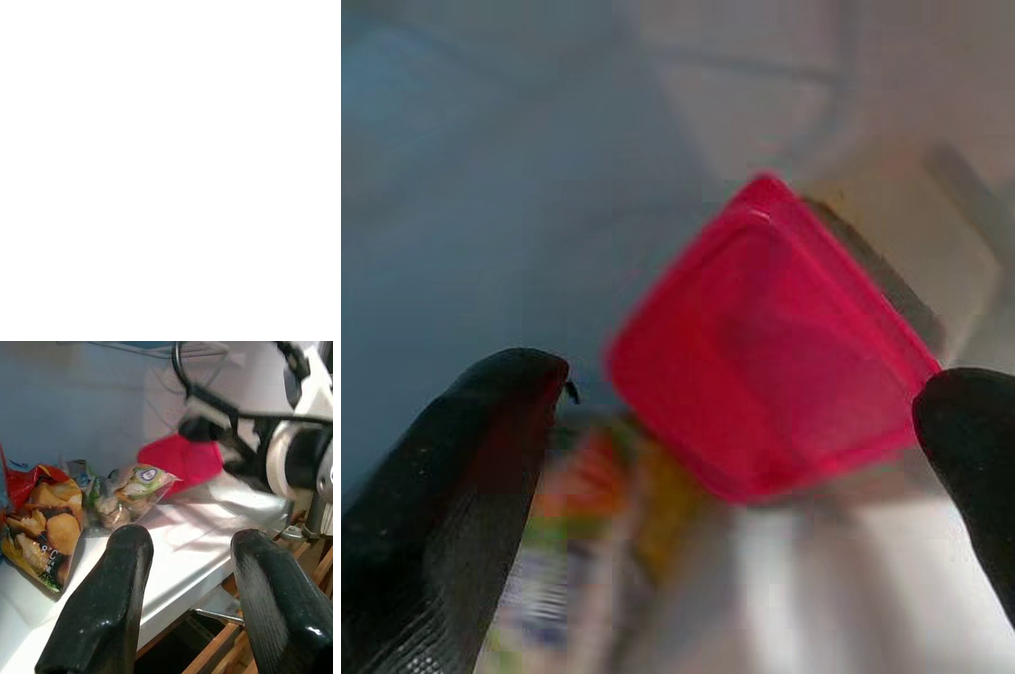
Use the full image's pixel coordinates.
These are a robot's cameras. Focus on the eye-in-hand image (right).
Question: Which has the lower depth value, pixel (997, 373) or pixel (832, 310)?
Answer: Pixel (997, 373), I think.

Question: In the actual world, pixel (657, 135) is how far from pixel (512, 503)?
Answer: That's roughly 15.5 cm.

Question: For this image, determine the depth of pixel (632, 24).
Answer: Maybe 18.6 cm.

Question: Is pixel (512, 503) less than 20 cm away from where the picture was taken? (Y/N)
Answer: Y.

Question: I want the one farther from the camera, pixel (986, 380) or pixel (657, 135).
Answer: Pixel (657, 135) sits farther back.

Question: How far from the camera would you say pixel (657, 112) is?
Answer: Its depth is about 19.9 cm.

